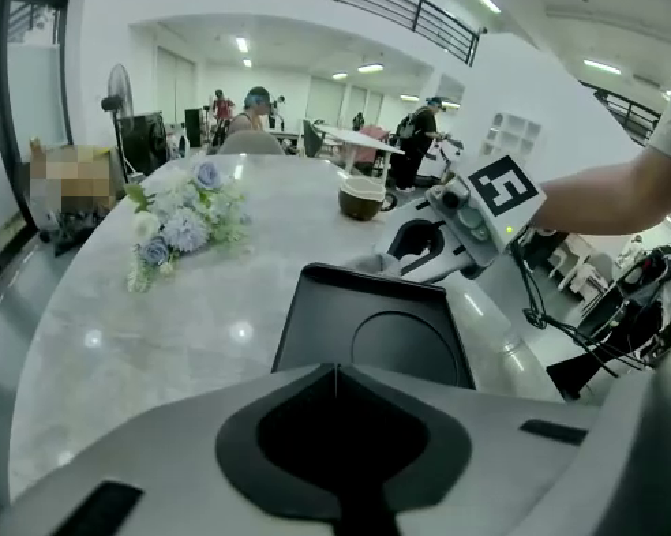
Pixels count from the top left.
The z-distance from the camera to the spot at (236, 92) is 366.1 cm.
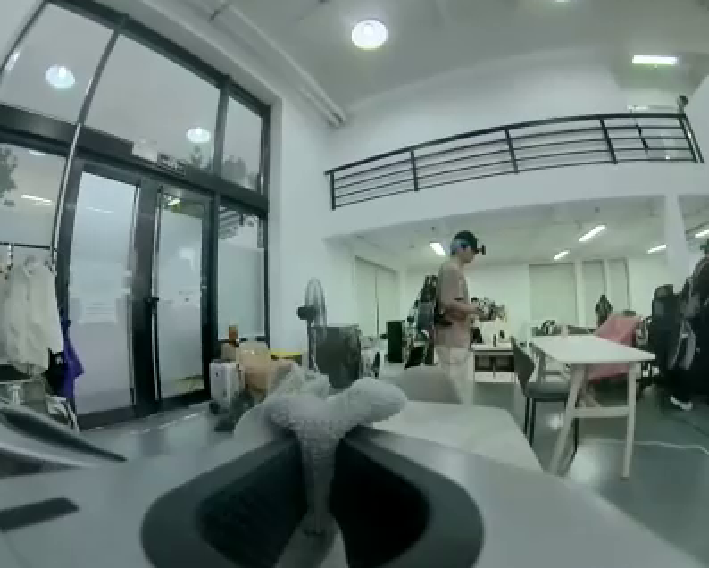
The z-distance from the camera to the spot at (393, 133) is 414.3 cm.
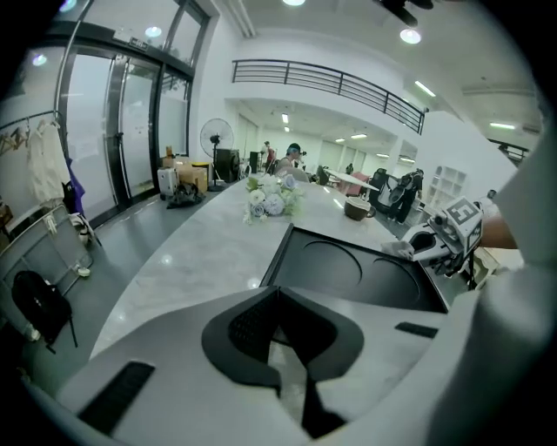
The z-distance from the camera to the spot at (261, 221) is 35.5 cm.
